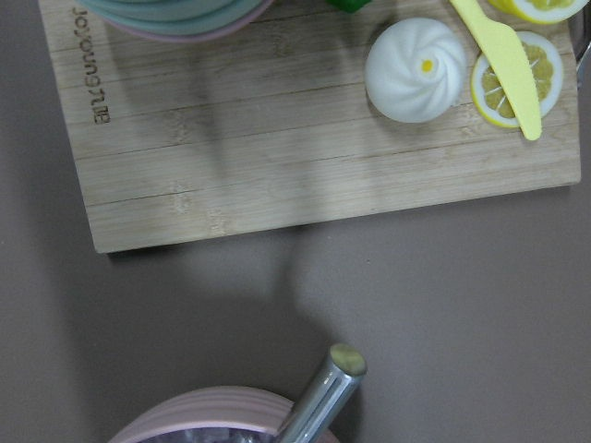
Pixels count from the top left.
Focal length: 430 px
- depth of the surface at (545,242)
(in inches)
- 12.1 inches
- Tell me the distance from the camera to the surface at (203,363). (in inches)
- 12.6 inches
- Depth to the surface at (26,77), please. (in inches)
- 11.1 inches
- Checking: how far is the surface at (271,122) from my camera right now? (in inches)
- 11.0 inches
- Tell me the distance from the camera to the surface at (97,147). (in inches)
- 11.0 inches
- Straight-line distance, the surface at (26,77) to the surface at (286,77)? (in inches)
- 6.8 inches
